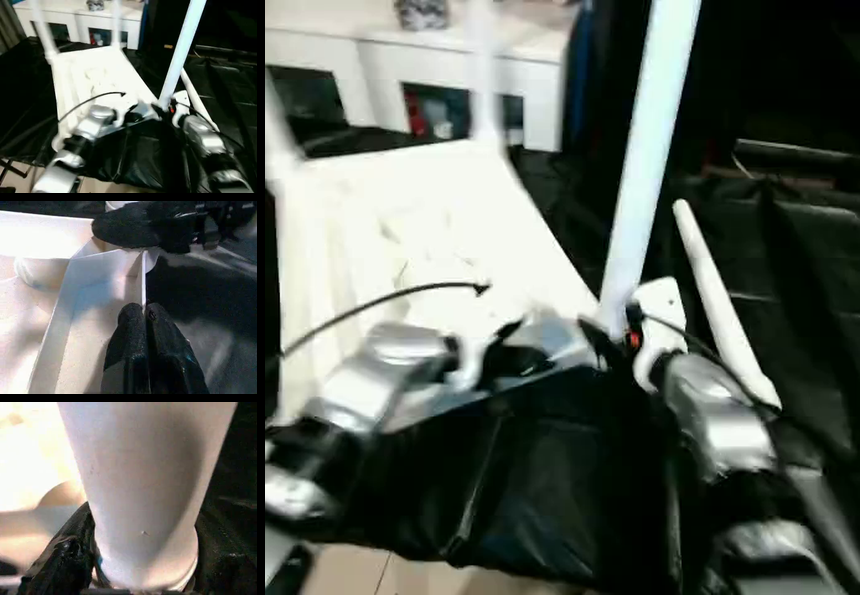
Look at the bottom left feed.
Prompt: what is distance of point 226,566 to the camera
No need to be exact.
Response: 0.06 metres

